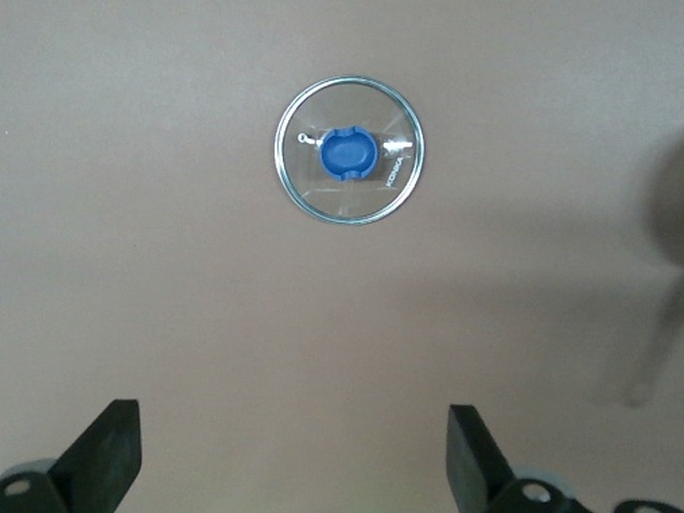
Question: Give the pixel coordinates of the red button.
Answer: Red button not visible.

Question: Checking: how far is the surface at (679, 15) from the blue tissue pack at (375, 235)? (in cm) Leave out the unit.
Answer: Not found.

